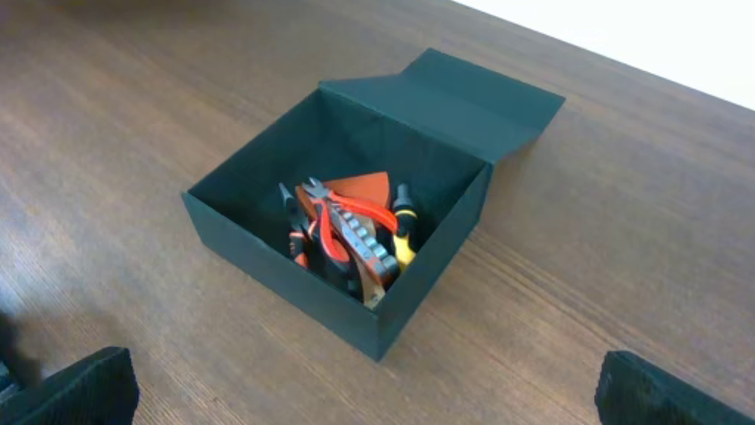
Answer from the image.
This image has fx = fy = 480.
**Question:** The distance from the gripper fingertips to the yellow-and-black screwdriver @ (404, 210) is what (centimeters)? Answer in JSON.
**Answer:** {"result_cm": 37.0}

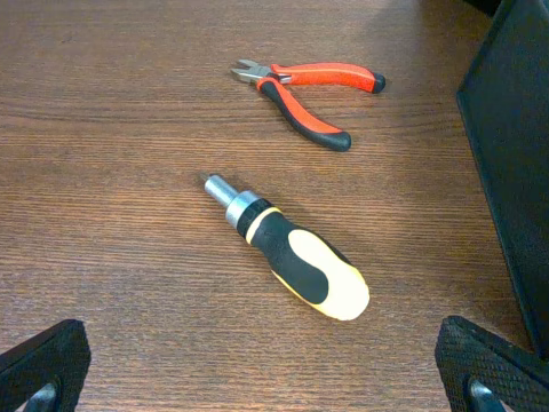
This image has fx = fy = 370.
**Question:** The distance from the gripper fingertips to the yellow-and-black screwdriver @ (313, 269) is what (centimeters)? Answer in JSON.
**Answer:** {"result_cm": 8.1}

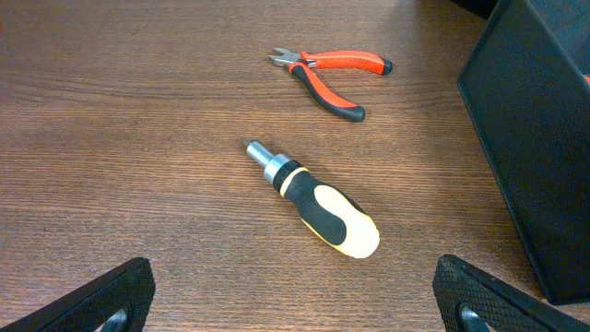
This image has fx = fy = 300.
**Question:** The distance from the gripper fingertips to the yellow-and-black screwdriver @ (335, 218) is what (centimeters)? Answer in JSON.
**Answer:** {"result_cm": 8.1}

